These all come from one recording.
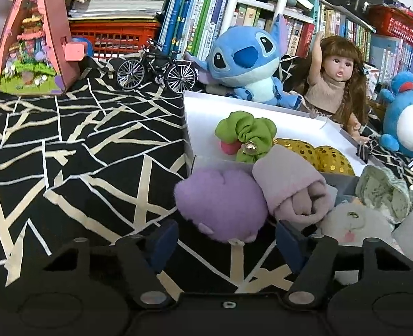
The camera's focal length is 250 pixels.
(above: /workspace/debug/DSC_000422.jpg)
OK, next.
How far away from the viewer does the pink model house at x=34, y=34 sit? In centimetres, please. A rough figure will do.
34cm

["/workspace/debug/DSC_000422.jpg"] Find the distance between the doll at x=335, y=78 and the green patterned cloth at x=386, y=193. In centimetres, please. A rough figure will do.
35cm

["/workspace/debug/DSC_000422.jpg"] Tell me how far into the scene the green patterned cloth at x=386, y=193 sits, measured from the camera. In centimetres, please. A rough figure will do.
23cm

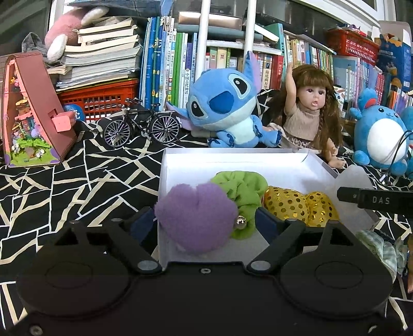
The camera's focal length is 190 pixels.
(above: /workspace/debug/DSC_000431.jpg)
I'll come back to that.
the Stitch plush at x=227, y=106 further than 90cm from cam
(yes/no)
No

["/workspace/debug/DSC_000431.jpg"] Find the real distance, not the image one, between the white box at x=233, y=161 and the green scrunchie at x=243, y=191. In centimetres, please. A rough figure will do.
15cm

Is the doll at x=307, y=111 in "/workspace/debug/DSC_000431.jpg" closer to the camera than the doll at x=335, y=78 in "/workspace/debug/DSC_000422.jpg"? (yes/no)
Yes

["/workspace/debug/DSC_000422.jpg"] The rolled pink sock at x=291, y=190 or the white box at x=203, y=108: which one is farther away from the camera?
The white box

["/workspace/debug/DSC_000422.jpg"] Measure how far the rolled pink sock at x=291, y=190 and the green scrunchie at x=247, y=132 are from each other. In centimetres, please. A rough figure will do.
11cm

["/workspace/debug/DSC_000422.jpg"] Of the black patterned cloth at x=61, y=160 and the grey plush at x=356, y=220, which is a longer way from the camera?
The black patterned cloth

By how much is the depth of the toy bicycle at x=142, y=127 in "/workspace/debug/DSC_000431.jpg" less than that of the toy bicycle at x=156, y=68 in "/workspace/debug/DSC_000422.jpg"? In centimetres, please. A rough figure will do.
8cm

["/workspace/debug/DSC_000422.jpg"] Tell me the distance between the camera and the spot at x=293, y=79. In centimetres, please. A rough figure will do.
57cm

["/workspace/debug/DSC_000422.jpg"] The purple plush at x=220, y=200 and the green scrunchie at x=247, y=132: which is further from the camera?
The green scrunchie

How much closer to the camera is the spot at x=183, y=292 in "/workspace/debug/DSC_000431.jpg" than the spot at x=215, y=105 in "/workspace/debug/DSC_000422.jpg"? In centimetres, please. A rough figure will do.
39cm

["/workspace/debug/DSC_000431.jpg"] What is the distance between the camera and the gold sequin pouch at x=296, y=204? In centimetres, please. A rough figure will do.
22cm

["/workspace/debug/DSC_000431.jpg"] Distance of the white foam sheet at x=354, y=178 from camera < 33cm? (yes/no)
Yes

